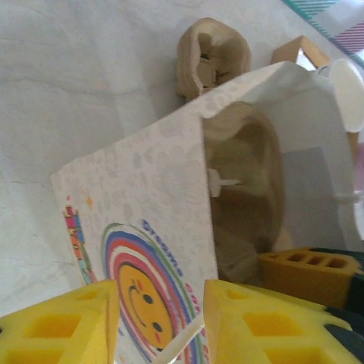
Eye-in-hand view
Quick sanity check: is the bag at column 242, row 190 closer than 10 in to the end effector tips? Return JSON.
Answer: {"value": true}
